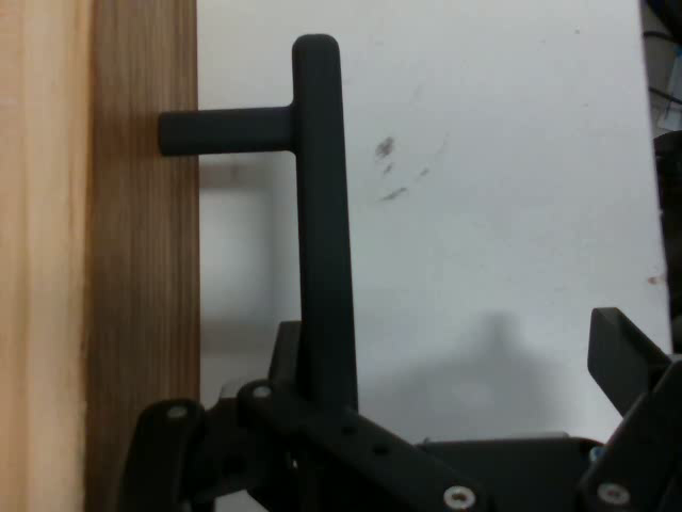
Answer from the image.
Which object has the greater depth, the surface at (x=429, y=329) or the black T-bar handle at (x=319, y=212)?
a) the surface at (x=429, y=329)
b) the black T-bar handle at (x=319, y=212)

a

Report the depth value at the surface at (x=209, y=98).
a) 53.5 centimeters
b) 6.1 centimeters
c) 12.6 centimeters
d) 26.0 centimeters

d

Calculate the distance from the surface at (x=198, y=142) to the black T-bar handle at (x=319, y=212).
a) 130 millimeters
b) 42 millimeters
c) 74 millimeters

b

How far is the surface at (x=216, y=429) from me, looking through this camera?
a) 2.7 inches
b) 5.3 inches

b

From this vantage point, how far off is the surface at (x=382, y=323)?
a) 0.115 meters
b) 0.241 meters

b

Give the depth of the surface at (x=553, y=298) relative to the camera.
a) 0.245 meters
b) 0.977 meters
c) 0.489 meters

a

